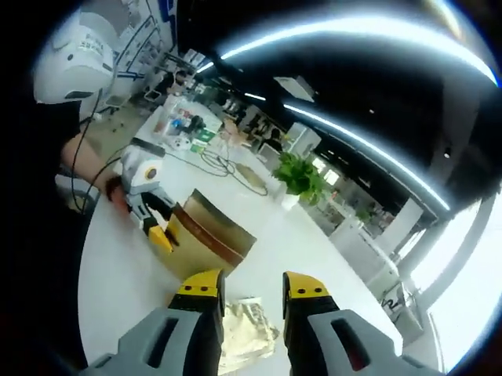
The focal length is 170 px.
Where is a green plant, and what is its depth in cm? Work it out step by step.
Pixel: (302, 179)
Opposite edges: (277, 167), (321, 188)
Span in pixels = √((321 - 277)² + (188 - 167)²) = 49 px
Actual span ≈ 26.8 cm
Distance = focal length · actual span / span in pixels = 170 · 26.8 / 49 = 93.0 cm
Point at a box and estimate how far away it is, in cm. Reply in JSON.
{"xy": [213, 242], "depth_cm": 21.5}
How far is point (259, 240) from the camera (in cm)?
55.5
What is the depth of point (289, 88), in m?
3.77
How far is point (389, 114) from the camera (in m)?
2.09
